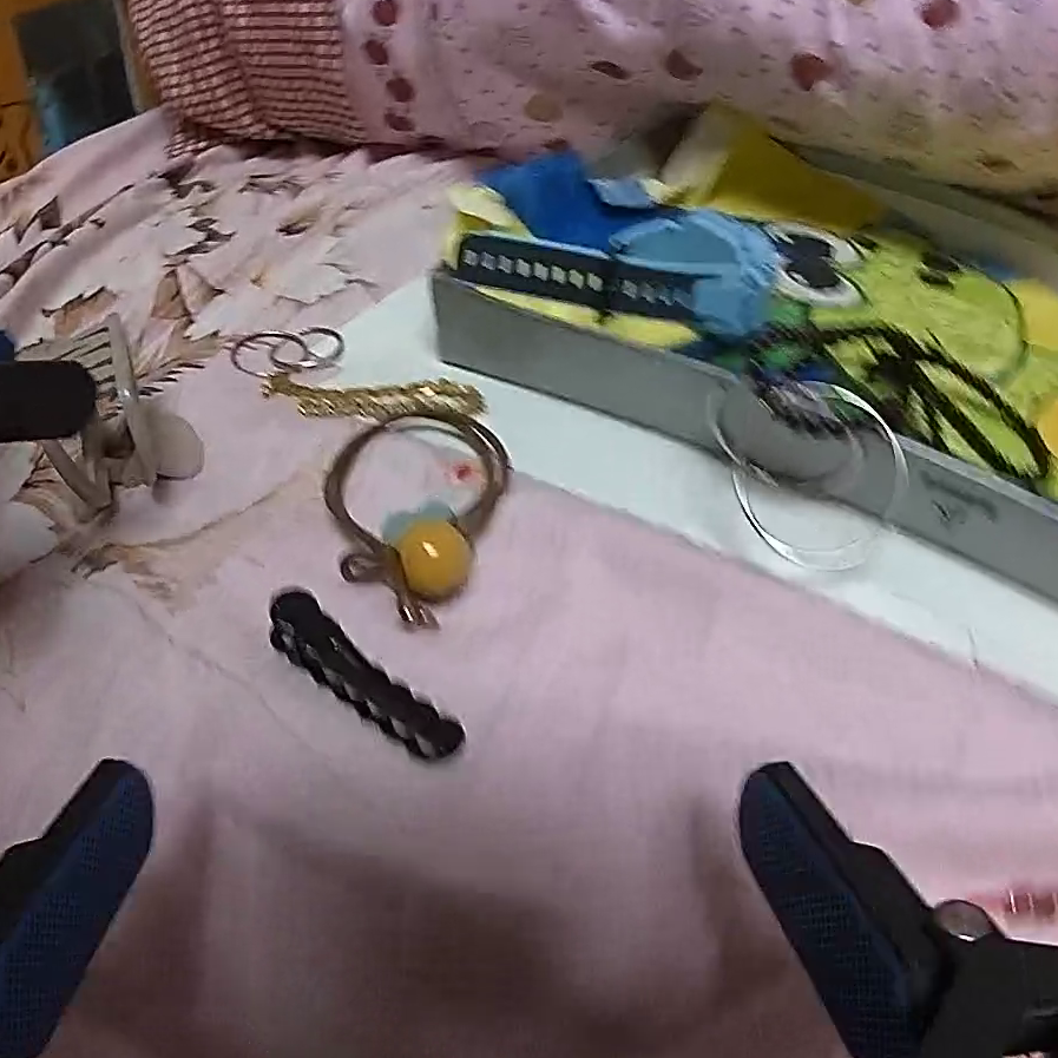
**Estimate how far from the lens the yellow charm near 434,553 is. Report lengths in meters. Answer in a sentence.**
Measured from the camera, the yellow charm near 434,553 is 0.173 m away.

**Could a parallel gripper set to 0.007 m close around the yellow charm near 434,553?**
No

